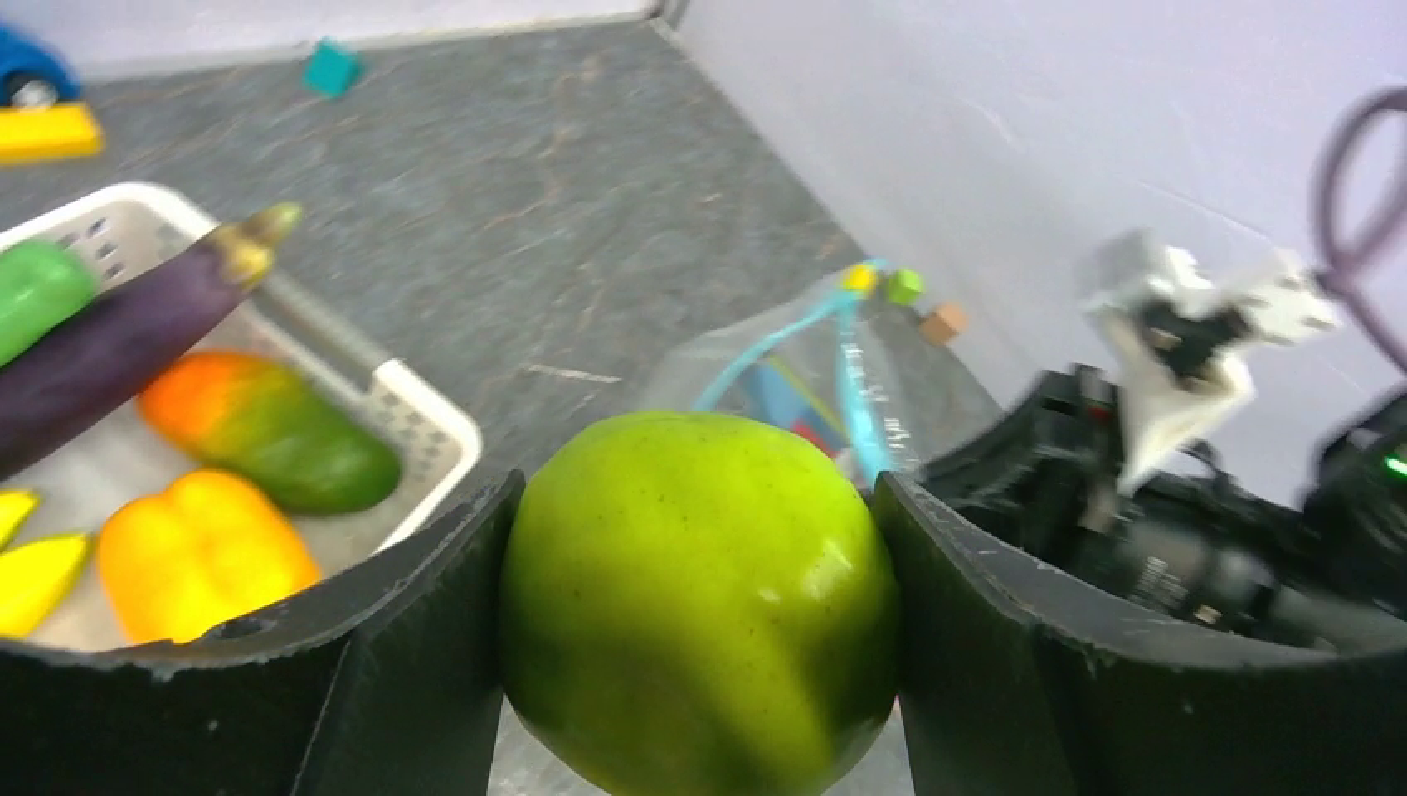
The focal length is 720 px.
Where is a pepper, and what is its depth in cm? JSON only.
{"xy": [203, 551], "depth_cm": 28.3}
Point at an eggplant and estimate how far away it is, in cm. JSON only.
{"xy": [115, 347], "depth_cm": 30.3}
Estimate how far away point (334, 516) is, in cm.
36.5
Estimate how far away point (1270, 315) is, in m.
0.198
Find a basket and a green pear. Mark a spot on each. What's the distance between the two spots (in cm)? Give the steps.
Basket: pixel (133, 223), depth ~ 33.5 cm
Green pear: pixel (701, 604), depth ~ 9.9 cm
Offset in the image plane ~ 29.4 cm
Depth offset = 33.5 - 9.9 = 23.6 cm
Total distance = sqrt(offset in the image plane**2 + depth offset**2) = sqrt(29.4**2 + 23.6**2) = 37.7 cm
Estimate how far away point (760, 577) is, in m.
0.101
